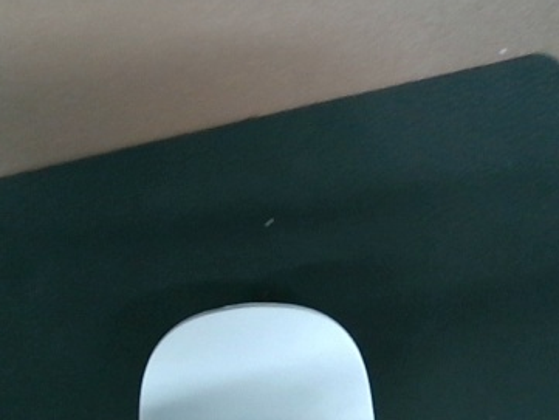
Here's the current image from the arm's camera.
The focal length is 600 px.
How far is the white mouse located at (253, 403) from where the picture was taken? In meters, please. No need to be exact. 0.15 m or so.
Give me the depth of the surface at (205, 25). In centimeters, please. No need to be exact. It's 16 cm away.
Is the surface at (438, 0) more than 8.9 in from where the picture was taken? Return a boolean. False
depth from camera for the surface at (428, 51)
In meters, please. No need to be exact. I'd estimate 0.16 m.
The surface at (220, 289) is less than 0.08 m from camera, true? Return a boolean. False
